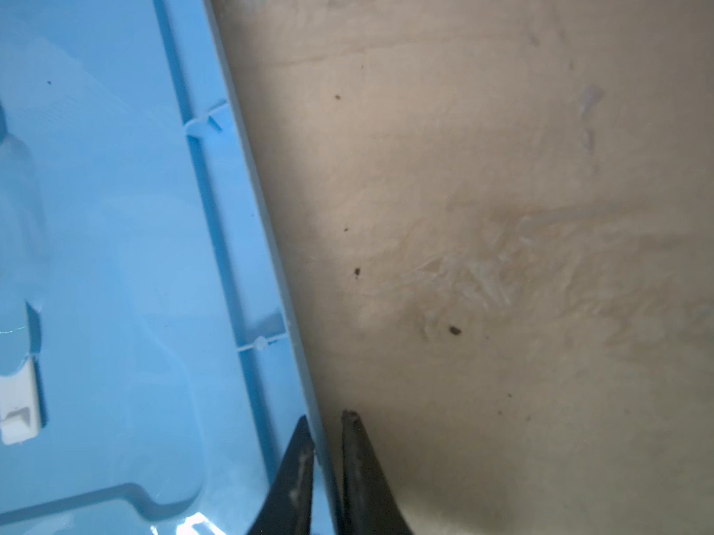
[request] Compute the depth of the blue lid at pixel 91,232 in camera coordinates. [inches]
[reply] around 4.2 in
[request] Camera distance of the spot at 251,171 (inches)?
[reply] around 3.8 in
[request] Where along the depth axis is the spot at 339,375, counting from the camera (inches)?
[reply] around 3.9 in
[request] Camera distance of the spot at 157,444 (inches)?
[reply] around 4.0 in
[request] How far does the camera sit from the spot at 563,326 (inches)?
[reply] around 3.7 in
[request] What's the depth to the spot at 226,62 (inches)?
[reply] around 4.0 in
[request] Please report the distance between the lens and the spot at 453,344. [inches]
[reply] around 3.8 in
[request] What is the depth value of the spot at 44,325 (inches)?
[reply] around 4.2 in
